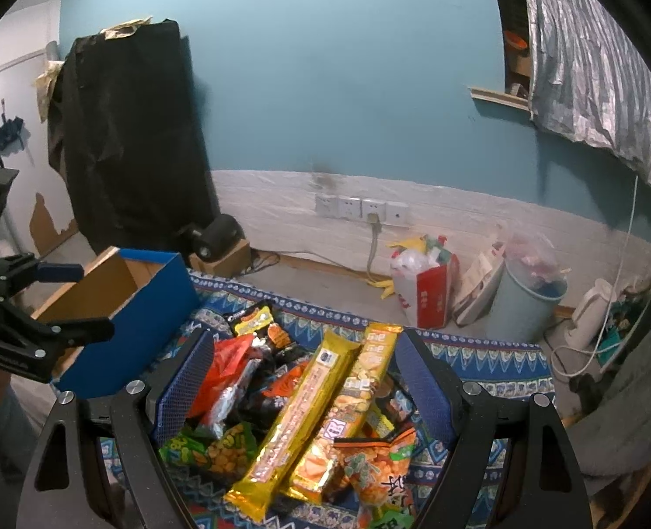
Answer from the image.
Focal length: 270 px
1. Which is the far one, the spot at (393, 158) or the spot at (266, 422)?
spot at (393, 158)
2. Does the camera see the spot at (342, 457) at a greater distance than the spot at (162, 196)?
nope
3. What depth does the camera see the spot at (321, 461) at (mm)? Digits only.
205
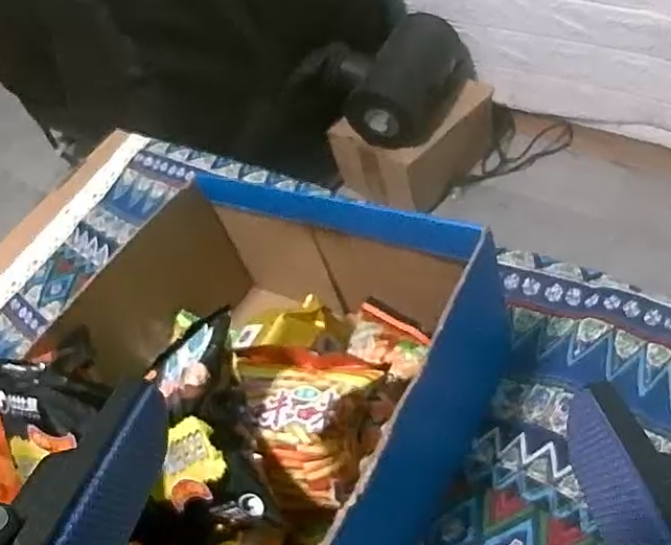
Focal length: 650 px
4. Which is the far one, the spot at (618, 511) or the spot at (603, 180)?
spot at (603, 180)
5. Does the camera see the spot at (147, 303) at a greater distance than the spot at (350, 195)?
nope
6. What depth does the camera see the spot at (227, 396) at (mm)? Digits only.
283
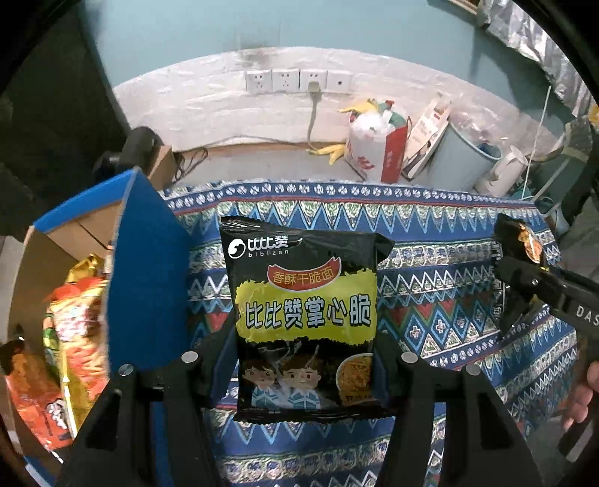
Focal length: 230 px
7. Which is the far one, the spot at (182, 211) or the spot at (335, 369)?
spot at (182, 211)
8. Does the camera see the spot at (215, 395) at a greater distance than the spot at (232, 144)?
nope
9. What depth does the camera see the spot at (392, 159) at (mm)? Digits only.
614
